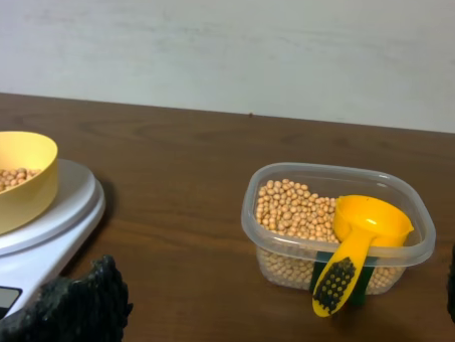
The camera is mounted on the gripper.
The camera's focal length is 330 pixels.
- How much distance separates the camera from the scale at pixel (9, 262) in cm? Just the number.
= 26.2
- Give the along-axis distance from the fingertip plane to the yellow scoop. Answer in cm. Just the number.
= 16.5
- How far are the pincers' tips from the pale yellow bowl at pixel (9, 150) in cm? Just the number.
= 35.1
